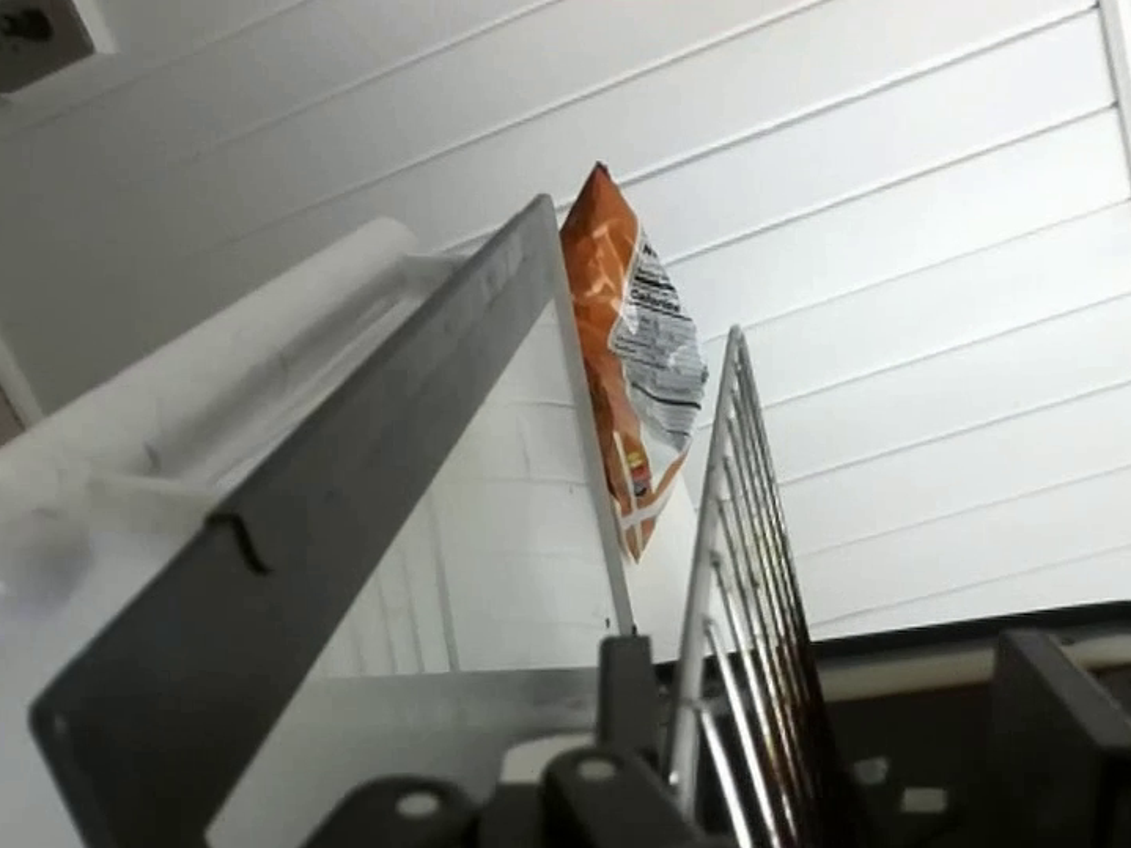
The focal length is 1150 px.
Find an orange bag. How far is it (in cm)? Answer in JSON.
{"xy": [626, 354], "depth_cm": 49.5}
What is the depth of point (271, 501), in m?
0.153
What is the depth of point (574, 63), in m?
1.059
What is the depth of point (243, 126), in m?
1.114
